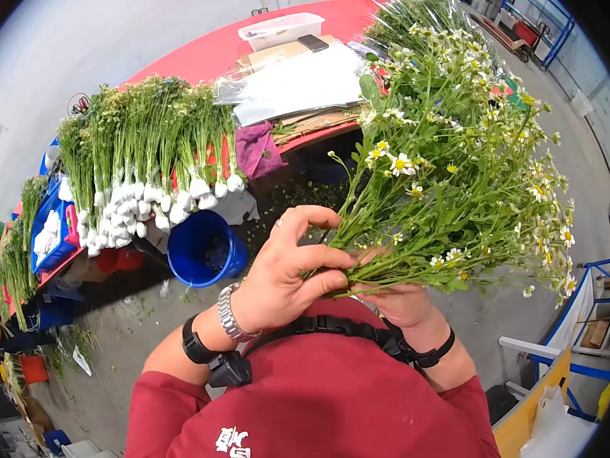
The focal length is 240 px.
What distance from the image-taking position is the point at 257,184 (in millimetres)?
1582

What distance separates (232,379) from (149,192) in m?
0.769

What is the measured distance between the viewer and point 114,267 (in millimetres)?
1391

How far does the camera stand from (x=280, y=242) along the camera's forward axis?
8.95 inches

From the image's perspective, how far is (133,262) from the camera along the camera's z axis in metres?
1.424

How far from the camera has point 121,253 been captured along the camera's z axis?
1.269 meters

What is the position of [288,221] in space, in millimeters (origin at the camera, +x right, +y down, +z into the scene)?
(-16, -7, 232)

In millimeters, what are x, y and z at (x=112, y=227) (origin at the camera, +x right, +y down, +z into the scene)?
(-775, -17, 713)

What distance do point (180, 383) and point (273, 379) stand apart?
12.8 cm

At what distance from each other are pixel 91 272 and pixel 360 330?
81.00 inches

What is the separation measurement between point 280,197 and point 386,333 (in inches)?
53.07

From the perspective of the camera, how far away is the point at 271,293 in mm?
211

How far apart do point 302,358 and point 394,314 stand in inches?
5.21

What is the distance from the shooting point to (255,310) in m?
0.216

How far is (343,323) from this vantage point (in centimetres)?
33.2

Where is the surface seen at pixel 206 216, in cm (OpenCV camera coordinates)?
(-48.9, -6.6, 109.2)

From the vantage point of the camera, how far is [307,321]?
34.2cm
